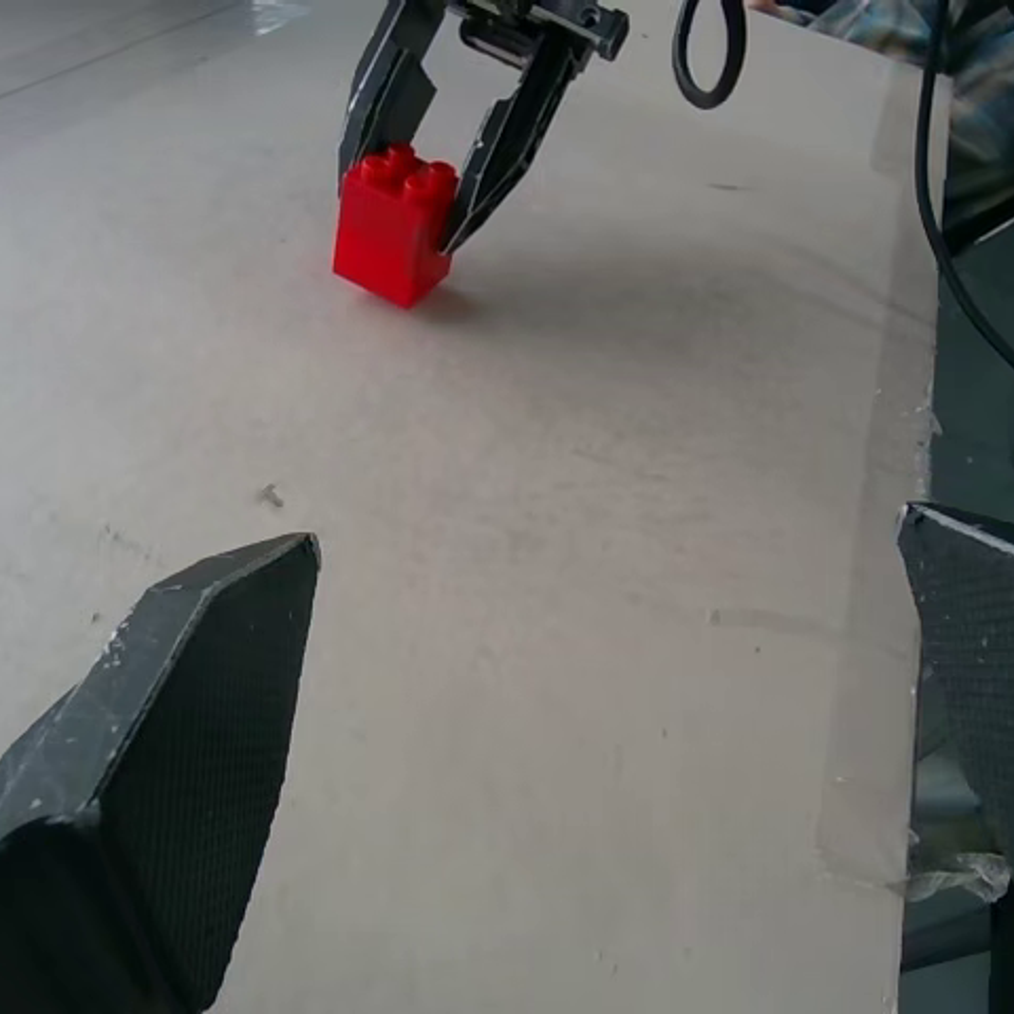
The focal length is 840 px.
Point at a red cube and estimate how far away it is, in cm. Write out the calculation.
Pixel: (396, 224)
Endpoints: (387, 301), (404, 144)
Span in the image = sqrt((404 - 387)**2 + (301 - 144)**2) = 158 px
Actual span ~ 4.8 cm
Depth = focal length * actual span / span in the image = 840 * 4.8 / 158 = 25.5 cm
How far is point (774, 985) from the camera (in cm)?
15.4
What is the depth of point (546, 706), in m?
0.184
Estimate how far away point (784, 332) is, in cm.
30.0
